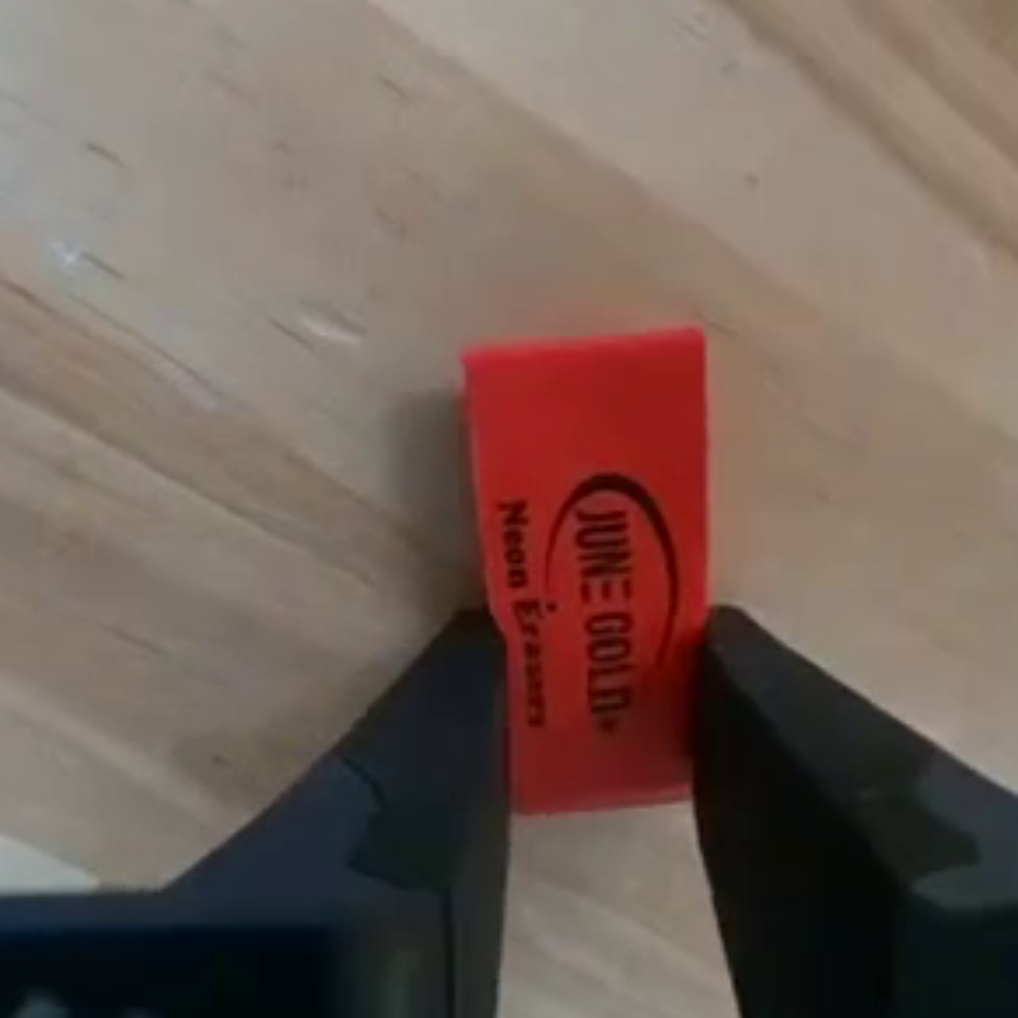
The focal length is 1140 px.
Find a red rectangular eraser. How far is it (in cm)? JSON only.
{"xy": [585, 407], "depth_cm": 8.6}
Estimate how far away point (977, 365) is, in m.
0.093
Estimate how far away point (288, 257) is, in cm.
8.5
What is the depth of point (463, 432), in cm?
9.1
